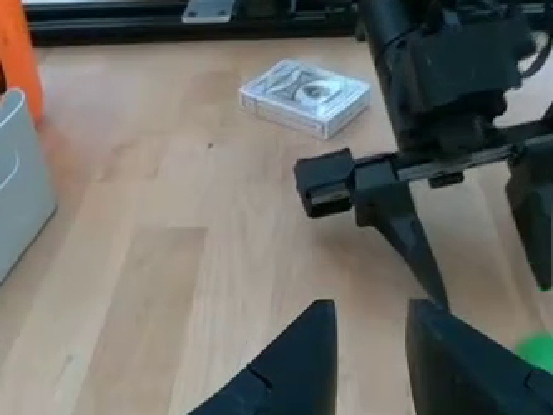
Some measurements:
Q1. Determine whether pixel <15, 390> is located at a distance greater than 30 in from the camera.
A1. no

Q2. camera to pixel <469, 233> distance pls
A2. 33.4 cm.

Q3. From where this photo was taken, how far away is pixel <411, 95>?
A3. The camera is 27.2 cm from pixel <411, 95>.

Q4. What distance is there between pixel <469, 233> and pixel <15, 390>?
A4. Somewhere around 27.2 cm.

